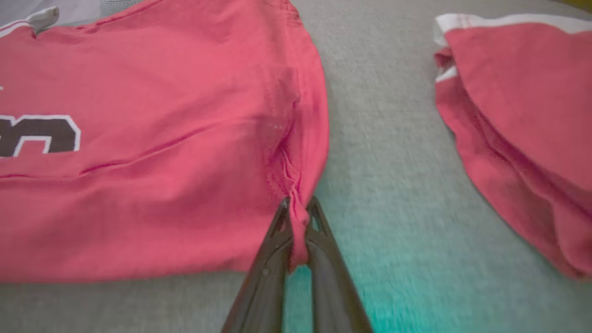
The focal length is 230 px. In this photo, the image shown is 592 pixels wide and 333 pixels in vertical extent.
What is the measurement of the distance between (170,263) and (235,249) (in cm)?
2.7

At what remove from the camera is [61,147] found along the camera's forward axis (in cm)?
11.6

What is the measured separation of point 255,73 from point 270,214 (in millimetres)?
73

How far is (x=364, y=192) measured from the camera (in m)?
0.11

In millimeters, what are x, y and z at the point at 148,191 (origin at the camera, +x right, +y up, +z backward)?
(-64, -3, -97)

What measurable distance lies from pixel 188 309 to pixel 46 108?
15.3 centimetres

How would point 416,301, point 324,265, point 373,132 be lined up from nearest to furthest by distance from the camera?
point 324,265, point 416,301, point 373,132

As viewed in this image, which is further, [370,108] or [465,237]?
[370,108]

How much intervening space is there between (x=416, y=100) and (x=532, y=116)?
0.178 feet

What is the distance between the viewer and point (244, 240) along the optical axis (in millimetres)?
95

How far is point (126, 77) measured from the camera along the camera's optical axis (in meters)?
0.14

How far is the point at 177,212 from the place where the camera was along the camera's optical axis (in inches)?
3.76

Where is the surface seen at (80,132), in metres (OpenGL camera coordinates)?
(-0.119, 0.029, -0.122)

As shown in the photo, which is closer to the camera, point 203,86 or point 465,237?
point 465,237

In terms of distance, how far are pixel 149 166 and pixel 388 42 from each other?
179mm

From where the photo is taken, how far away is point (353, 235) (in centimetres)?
10.0

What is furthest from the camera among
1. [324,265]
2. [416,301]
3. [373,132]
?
[373,132]

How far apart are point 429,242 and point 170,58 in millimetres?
190

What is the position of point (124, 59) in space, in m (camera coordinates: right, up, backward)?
(-0.120, 0.087, -0.154)

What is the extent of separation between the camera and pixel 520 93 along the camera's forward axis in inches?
4.26

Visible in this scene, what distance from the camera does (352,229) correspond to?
10.1cm

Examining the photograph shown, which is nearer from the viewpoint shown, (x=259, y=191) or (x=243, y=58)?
(x=259, y=191)

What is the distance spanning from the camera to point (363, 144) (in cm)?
12.1
